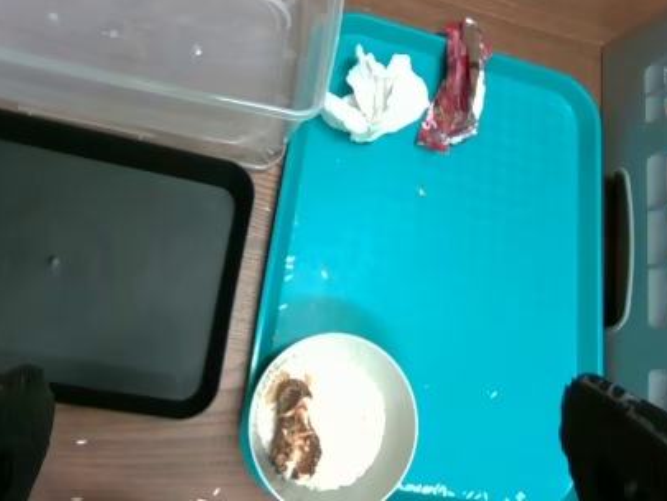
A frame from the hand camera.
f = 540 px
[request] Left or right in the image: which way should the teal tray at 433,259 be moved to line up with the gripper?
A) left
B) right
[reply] A
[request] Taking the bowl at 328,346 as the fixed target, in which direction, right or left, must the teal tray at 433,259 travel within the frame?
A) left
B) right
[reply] A
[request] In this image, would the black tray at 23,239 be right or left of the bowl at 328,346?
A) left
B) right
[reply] A
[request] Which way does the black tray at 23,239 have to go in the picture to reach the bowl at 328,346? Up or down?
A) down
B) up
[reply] A
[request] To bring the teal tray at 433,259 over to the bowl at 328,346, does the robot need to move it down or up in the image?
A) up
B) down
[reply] B
